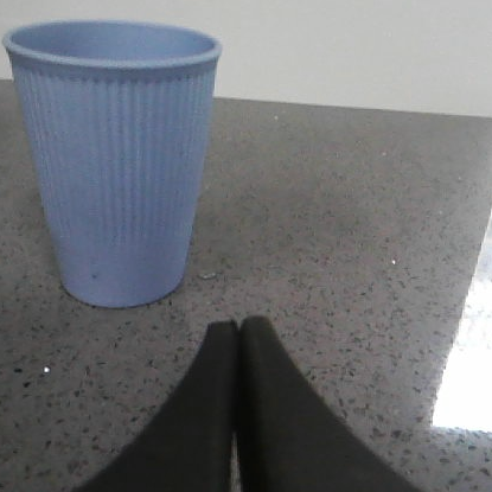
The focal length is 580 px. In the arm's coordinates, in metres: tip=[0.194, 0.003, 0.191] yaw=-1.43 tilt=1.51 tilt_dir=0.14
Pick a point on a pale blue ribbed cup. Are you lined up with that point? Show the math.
Pale blue ribbed cup: pixel (115, 93)
Spot straight below the gripper: below the image
Offset right in the image ≈ -0.043 m
Offset up in the image ≈ 0.104 m
Image right, in the arm's axes = (cos(yaw), sin(yaw)) = (cos(-1.43), sin(-1.43)) = (0.140, -0.990)
Image up, in the arm's axes = (-sin(yaw), cos(yaw)) = (0.990, 0.140)
Move = offset right · image right + offset up · image up = -0.043 · (0.140, -0.990) + 0.104 · (0.990, 0.140) = (0.097, 0.057) m
New position = tip + move = (0.194, 0.003) + (0.097, 0.057) = (0.291, 0.060) m
Distance to move = √(0.097² + 0.057²) = 0.113 m
Lined up (within 0.02 m)? 0.113 ≥ 0.02, so no
